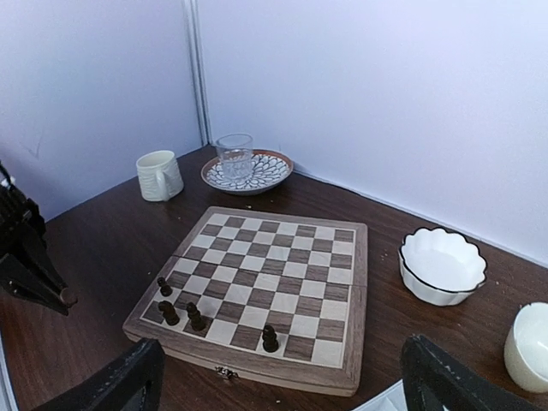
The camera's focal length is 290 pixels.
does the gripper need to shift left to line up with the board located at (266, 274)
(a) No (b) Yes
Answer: b
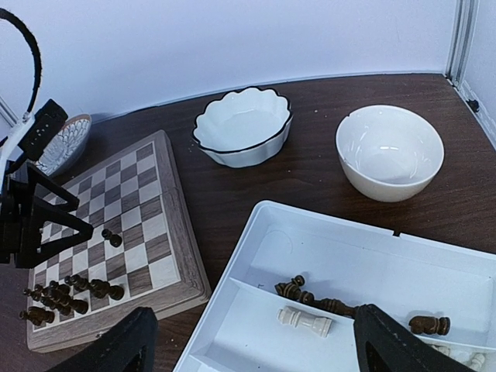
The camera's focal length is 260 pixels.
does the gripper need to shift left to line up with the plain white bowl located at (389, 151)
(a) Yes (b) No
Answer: b
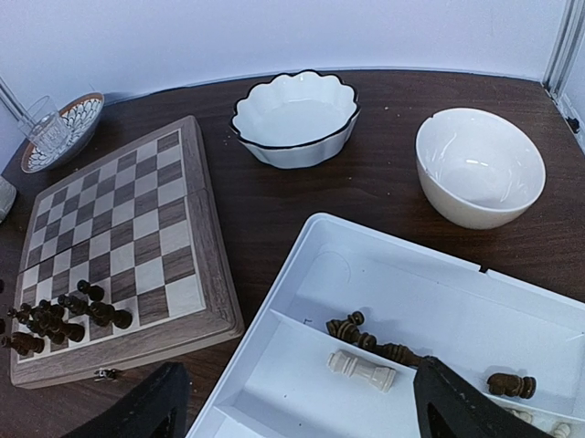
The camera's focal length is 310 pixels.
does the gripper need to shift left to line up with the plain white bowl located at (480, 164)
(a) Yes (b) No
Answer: b
